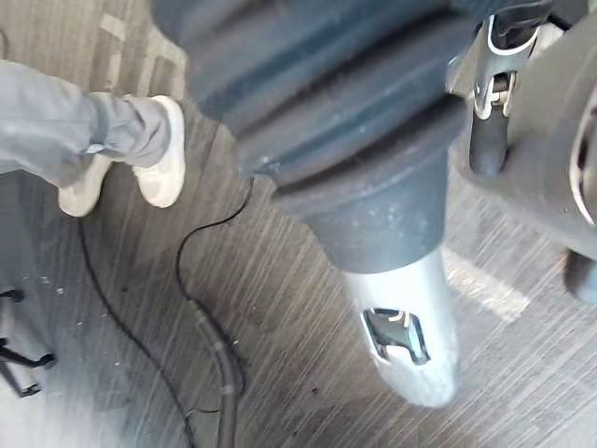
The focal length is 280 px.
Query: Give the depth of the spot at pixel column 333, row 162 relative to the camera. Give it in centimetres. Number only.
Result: 6.4
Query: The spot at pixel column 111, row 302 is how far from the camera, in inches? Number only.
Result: 41.0
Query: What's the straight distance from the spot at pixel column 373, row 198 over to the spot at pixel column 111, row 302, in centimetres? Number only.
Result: 121.8
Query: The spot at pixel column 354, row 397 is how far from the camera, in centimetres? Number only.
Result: 71.1
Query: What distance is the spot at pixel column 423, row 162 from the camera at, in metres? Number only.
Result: 0.063
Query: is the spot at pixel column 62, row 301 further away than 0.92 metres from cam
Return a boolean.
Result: True
